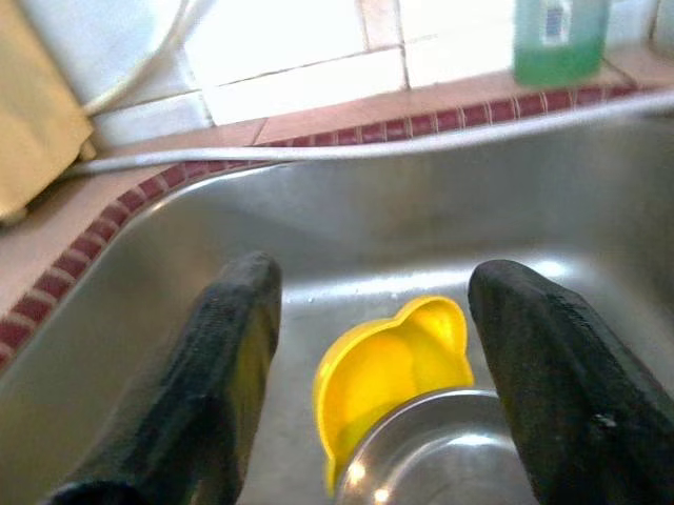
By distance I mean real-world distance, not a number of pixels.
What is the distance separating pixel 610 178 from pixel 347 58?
23.0 centimetres

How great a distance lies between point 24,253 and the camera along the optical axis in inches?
11.64

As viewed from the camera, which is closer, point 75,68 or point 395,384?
point 395,384

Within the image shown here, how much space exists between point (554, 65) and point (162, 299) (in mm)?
349

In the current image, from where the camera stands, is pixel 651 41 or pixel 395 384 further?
pixel 651 41

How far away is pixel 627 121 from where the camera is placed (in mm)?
270

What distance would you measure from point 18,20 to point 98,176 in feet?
0.445

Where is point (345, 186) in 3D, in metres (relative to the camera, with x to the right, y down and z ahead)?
(0.007, -0.048, 0.330)

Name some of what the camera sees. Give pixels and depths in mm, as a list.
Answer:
- yellow cup (384, 363): 289 mm
- steel bowl (442, 458): 266 mm

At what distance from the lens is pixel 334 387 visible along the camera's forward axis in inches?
10.55

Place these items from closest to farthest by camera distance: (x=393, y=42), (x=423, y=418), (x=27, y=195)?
(x=423, y=418), (x=27, y=195), (x=393, y=42)

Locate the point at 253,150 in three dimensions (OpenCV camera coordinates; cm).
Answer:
(-6.6, -7.7, 33.2)

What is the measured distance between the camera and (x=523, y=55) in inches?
12.35

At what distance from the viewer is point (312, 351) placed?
354mm

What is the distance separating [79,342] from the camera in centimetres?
26.4

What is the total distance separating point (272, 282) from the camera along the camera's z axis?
8.8 centimetres

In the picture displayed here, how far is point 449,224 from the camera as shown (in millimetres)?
344

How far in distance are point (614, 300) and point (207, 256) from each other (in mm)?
332
